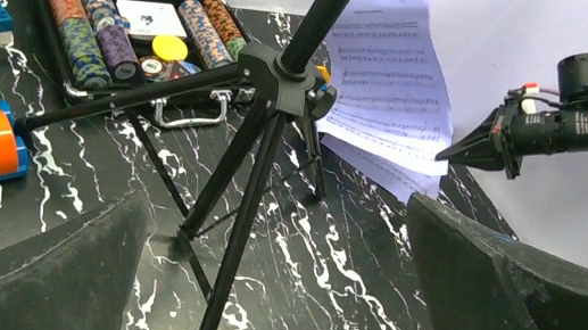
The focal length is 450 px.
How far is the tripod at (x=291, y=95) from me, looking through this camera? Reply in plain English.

I'd estimate 303 mm.

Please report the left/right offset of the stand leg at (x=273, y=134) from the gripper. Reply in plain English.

Should be 4 mm left.

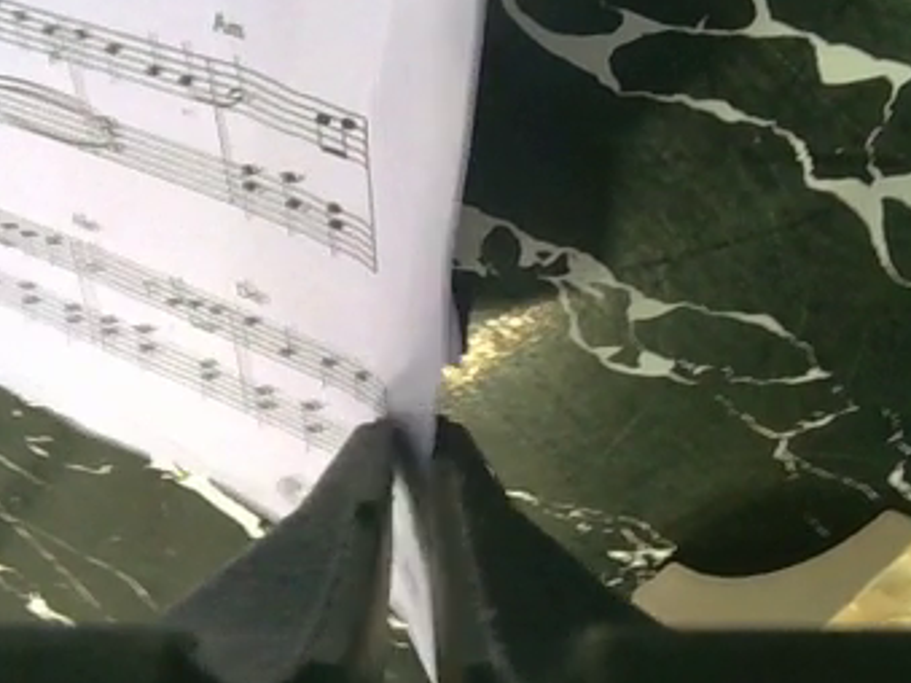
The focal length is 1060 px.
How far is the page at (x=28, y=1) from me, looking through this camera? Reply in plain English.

I'd estimate 168 mm.

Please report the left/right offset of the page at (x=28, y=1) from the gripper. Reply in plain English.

Should be 62 mm left.

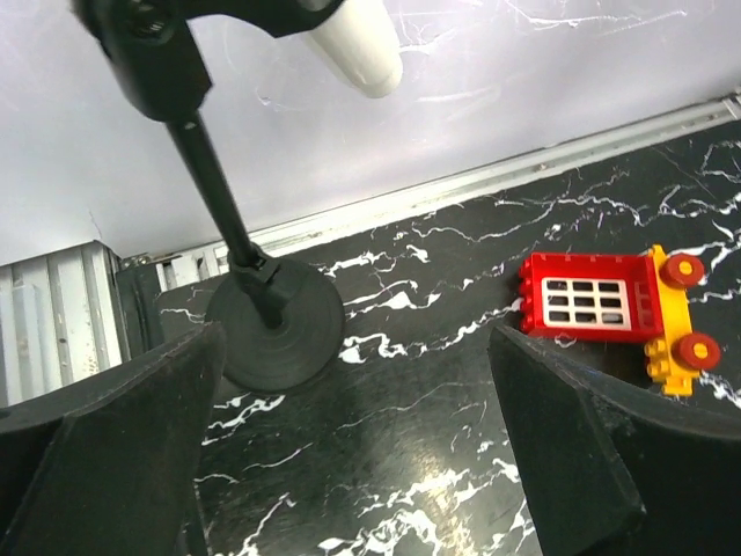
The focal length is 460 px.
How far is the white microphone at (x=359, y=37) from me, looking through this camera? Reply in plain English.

I'd estimate 162 mm.

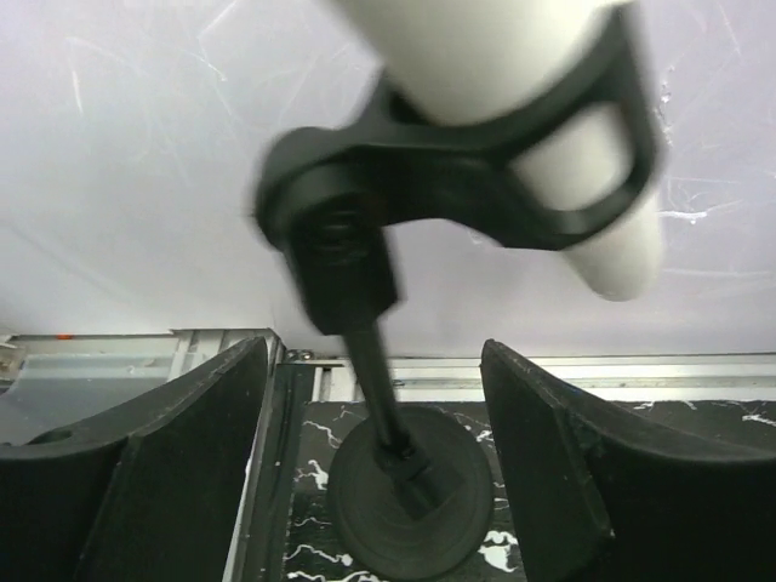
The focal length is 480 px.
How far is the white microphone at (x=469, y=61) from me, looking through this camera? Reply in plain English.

I'd estimate 61 mm.

